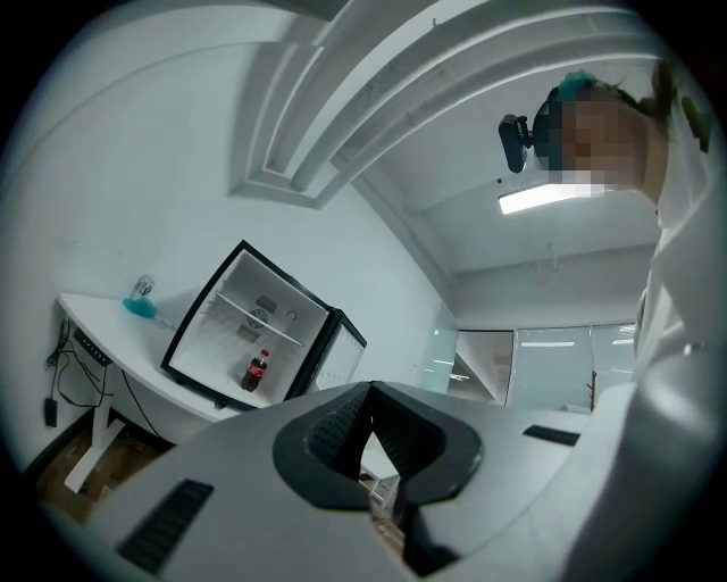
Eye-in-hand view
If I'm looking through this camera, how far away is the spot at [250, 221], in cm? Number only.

91.1

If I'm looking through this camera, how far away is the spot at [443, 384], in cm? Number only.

215.8

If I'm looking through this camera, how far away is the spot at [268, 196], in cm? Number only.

100.9

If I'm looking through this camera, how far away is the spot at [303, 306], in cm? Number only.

71.3

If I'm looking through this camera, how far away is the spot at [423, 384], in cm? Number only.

188.7

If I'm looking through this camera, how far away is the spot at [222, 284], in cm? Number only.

45.5

